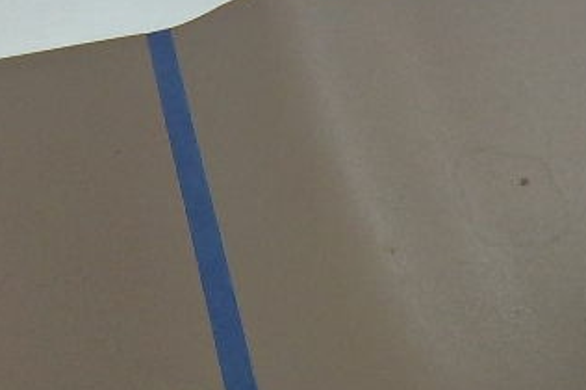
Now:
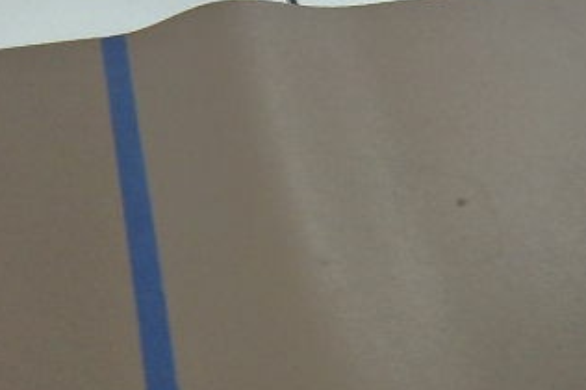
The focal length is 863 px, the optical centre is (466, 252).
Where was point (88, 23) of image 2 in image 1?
[123, 22]
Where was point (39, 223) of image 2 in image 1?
[102, 225]
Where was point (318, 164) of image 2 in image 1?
[376, 151]
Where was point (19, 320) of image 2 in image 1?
[90, 323]
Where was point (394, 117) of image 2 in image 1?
[449, 99]
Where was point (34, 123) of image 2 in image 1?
[88, 124]
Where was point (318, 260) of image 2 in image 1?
[384, 249]
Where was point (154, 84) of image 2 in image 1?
[205, 78]
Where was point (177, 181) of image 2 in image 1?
[236, 175]
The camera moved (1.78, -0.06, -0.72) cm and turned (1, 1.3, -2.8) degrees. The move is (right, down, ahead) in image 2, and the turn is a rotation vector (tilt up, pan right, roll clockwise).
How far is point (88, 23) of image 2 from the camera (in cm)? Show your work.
Same point in image 1: (123, 22)
Lens distortion: small
Corrected for the turn = (123, 22) rotated by (-1, -1.3, 2.8) degrees = (113, 19)
Shift in x = 113 - 88 = 25 px
Pixels from centre = 113 - 466 = -353 px
Depth = (focal length × move right - pixels from centre × move ahead) / shift = (863 × 1.78 - (-353) × (-0.72)) / 25 = (1536.14 - 254.16) / 25 = 1281.98 / 25 = 51.3 cm
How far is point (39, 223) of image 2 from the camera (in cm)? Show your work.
Same point in image 1: (102, 225)
Lens distortion: small
Corrected for the turn = (102, 225) rotated by (-1, -1.3, 2.8) degrees = (80, 221)
Shift in x = 80 - 39 = 41 px
Pixels from centre = 80 - 466 = -386 px
Depth = (focal length × move right - pixels from centre × move ahead) / shift = (863 × 1.78 - (-386) × (-0.72)) / 41 = (1536.14 - 277.92) / 41 = 1258.22 / 41 = 30.7 cm
